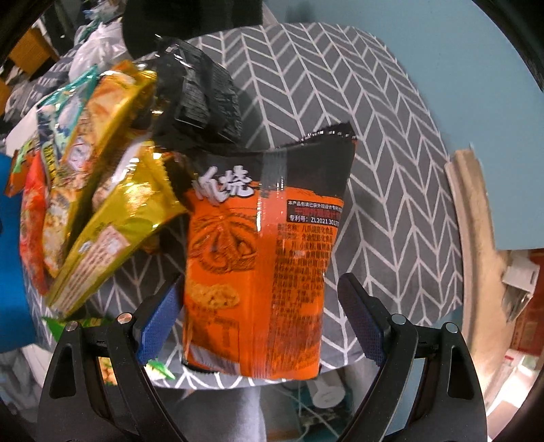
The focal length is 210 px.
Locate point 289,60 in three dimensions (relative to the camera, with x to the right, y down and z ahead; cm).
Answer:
(2.8, -17.5, 18.2)

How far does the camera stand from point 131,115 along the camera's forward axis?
107 mm

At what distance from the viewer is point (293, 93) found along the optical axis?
0.576 feet

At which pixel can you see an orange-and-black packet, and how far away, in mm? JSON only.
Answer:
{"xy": [268, 255], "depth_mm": 91}

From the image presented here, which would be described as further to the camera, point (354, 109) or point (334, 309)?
point (354, 109)

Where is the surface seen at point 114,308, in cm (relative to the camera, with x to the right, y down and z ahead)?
(-14.2, 8.5, 14.8)

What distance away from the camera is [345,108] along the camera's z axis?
6.84 inches

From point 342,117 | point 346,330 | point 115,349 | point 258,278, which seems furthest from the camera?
point 342,117

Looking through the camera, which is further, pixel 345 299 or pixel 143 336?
pixel 345 299

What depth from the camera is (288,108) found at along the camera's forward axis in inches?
6.81

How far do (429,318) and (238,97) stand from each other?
0.29 metres

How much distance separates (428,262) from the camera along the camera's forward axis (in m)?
0.15

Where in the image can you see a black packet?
(201,95)

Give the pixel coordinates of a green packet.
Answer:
(54, 327)

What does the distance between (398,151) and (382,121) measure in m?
0.04

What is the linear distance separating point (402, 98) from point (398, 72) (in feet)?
0.18

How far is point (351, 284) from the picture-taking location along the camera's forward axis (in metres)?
0.09

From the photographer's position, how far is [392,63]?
0.18m

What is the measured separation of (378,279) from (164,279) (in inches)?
7.04

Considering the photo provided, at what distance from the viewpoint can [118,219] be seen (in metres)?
0.10
